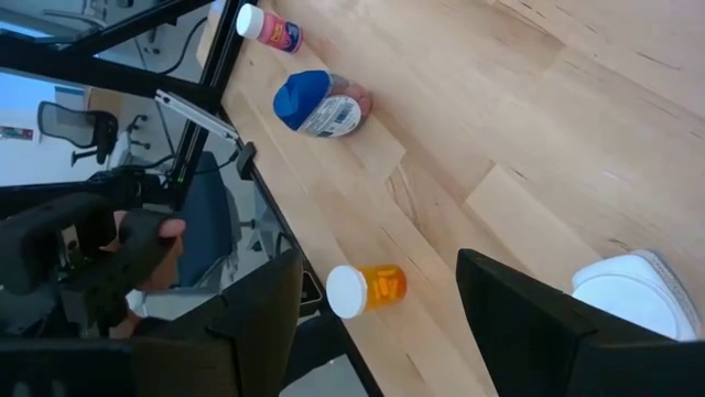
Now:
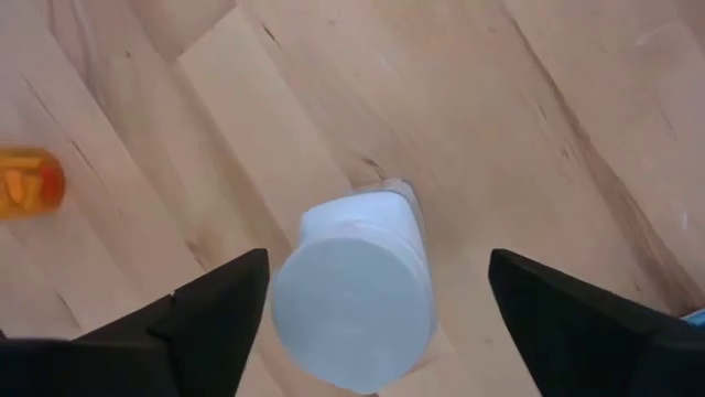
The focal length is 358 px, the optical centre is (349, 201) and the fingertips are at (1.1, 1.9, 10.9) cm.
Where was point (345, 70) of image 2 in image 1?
[580, 185]
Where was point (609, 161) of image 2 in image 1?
out of view
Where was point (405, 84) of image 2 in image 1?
[632, 185]
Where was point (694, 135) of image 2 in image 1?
out of view
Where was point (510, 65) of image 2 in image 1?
out of view
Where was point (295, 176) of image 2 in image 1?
[557, 258]
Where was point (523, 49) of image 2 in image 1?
out of view
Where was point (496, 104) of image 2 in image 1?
out of view
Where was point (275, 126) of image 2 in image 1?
[537, 229]
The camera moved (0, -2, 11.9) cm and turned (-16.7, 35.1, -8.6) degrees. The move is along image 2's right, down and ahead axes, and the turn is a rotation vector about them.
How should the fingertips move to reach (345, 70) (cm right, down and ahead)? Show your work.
Same point in image 1: (580, 185)
Lens distortion: small
With the camera's turn undone = (580, 185) rotated by (16.7, -35.1, 8.6) degrees = (345, 101)
Shift in y = 101 - 70 = 31 px
Pixels from centre = 101 - 201 = -100 px
Depth = (focal length * move down - pixels from centre * move ahead) / shift = (358 * (-2) - (-100) * 11.9) / 31 = (-716 - (-1190)) / 31 = 474 / 31 = 15.3 cm
Right of the camera = (x - centre x) * depth / focal length = (345 - 349) * 15.3 / 358 = -0.2 cm
Down from the camera = (y - centre y) * depth / focal length = (70 - 201) * 15.3 / 358 = -5.6 cm
Offset = (right, down, depth) - fingertips = (-0.2, -5.6, 15.3) - (1.1, 1.9, 10.9) = (-1.3, -7.5, 4.4) cm
Would the fingertips close on that exact spot? no
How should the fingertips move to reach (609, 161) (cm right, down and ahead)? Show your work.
Same point in image 1: out of view, so can't triangulate
Depth by eye ~ 14.4 cm
Right of the camera = (x - centre x) * depth / focal length = (609 - 349) * 14.4 / 358 = 10.5 cm
Down from the camera = (y - centre y) * depth / focal length = (161 - 201) * 14.4 / 358 = -1.6 cm
Offset = (right, down, depth) - fingertips = (10.5, -1.6, 14.4) - (1.1, 1.9, 10.9) = (9.4, -3.5, 3.5) cm
Would the fingertips close on that exact spot? no
